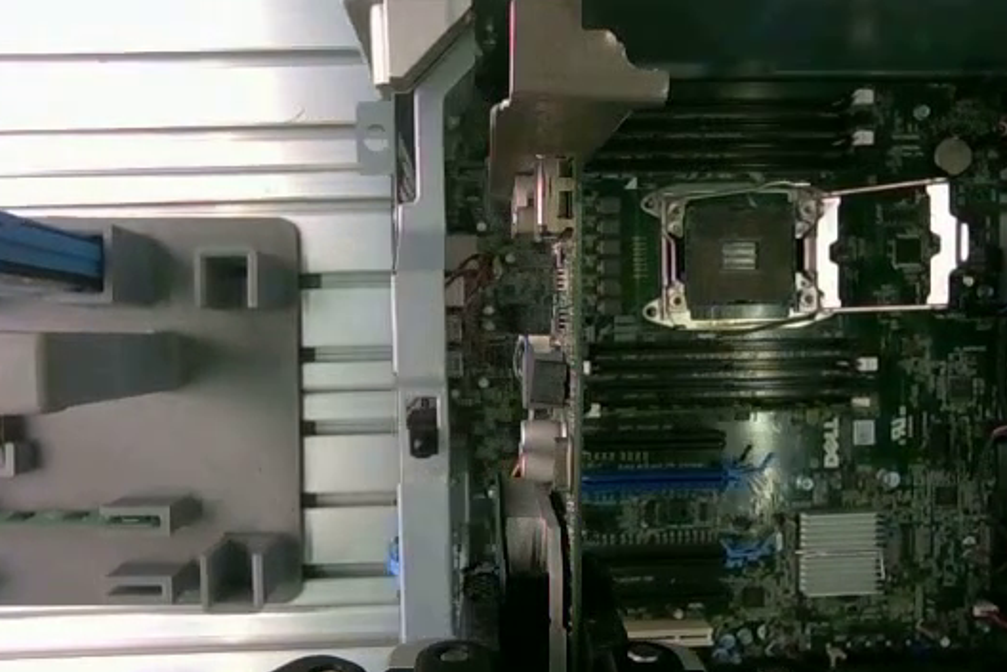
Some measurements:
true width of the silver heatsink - 2in
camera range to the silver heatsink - 16in
